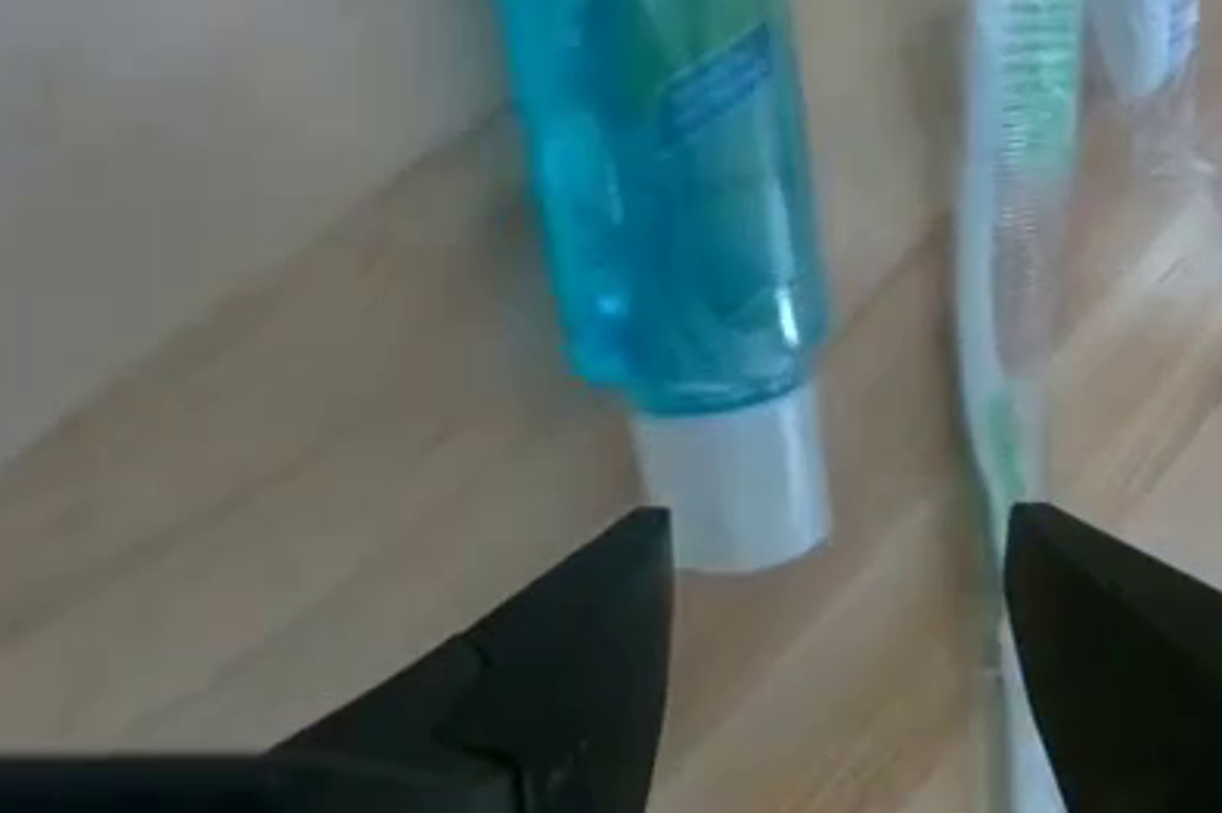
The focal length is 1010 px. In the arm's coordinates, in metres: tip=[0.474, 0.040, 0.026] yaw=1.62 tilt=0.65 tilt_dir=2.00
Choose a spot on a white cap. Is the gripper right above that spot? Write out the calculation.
White cap: at (730, 463)
Where the gripper would land: (747, 503)
Offset right in the image ≈ -0.003 m
Offset up in the image ≈ 0.005 m
Image right, in the arm's axes = (cos(yaw), sin(yaw)) = (cos(1.62), sin(1.62)) = (-0.049, 0.999)
Image up, in the arm's axes = (-sin(yaw), cos(yaw)) = (-0.999, -0.049)
Move = offset right × image right + offset up × image up = -0.003 × (-0.049, 0.999) + 0.005 × (-0.999, -0.049) = (-0.005, -0.003) m
New position = tip + move = (0.474, 0.040) + (-0.005, -0.003) = (0.469, 0.037) m
Length of the move = √((-0.005)² + (-0.003)²) = 0.006 m
Lined up (within 0.02 m)? 0.006 < 0.02, so yes
